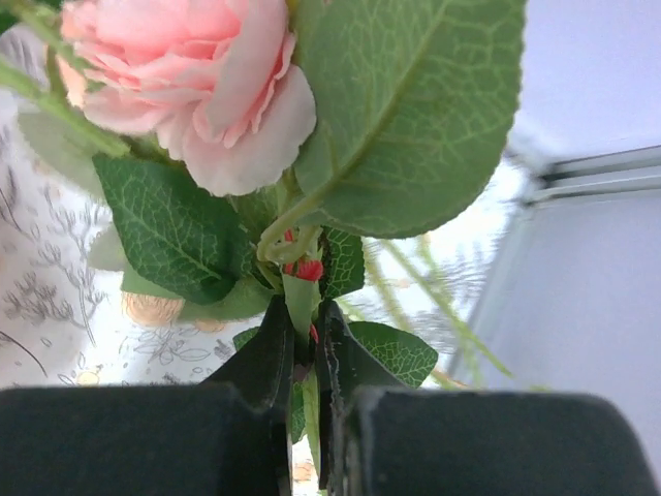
From the lens, the spot at pixel 288,54 is about 8.4 centimetres away.
From the viewpoint of this photo, the spot at pixel 145,128 is 9.0 centimetres away.
The estimated depth of the spot at pixel 75,236 from the camera is 27.4 centimetres.
Between the spot at pixel 501,244 and the spot at pixel 28,205, the nearer to the camera turns out to be the spot at pixel 28,205.
Looking through the camera, the spot at pixel 399,126 is about 8.0 centimetres away.
